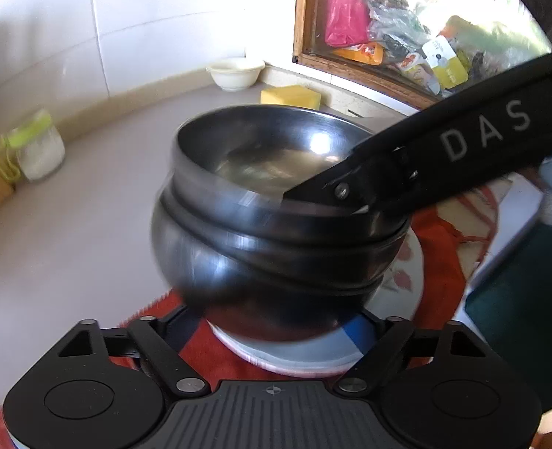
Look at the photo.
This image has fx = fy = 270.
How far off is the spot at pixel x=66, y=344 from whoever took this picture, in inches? 2.6 in
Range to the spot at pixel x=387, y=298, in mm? 150 mm
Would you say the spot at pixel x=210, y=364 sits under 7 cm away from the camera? No
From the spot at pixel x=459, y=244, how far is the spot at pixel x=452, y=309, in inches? 3.3 in
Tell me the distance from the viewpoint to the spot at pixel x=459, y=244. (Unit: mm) 228 mm
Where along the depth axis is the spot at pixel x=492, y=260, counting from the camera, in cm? 32.5 cm
